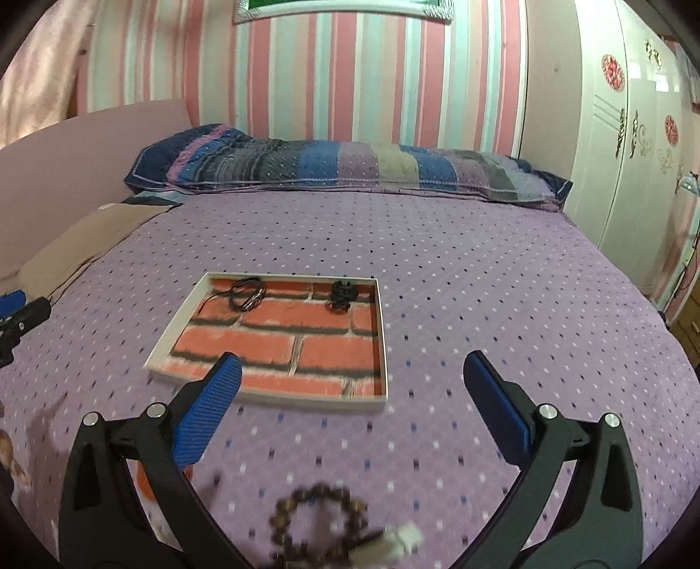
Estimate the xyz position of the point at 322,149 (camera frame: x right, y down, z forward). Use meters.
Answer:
(-0.122, -0.591, 1.141)

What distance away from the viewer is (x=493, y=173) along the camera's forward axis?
105.8cm

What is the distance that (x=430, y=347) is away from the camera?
394 millimetres

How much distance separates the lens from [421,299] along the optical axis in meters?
0.489

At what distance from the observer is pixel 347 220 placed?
2.551 ft

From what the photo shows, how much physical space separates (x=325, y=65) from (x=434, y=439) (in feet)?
5.856

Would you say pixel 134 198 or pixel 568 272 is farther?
pixel 134 198

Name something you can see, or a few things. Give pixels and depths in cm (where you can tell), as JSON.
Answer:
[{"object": "brown bead bracelet", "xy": [319, 525]}, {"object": "shallow tray", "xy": [378, 350]}, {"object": "striped pillow", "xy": [341, 166], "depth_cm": 101.8}]

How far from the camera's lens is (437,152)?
124.5cm

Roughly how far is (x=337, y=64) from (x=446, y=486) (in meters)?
1.830

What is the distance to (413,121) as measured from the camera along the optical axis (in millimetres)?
1416

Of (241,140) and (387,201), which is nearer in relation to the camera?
(387,201)

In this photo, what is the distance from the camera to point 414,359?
0.374 metres

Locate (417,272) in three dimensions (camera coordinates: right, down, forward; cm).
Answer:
(14.5, -1.4, 56.0)

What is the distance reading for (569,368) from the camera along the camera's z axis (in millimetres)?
328

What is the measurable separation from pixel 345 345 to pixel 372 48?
65.30 inches

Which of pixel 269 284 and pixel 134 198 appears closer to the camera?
pixel 269 284

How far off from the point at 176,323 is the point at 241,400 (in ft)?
0.606
